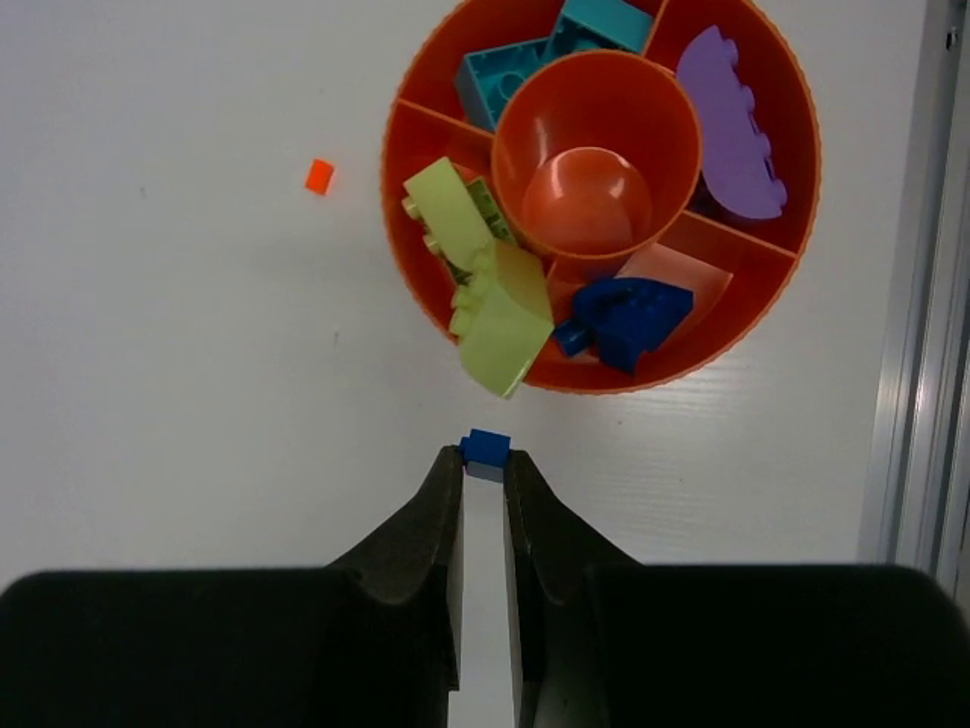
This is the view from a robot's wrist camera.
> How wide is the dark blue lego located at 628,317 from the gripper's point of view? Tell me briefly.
Probably around 4 cm.
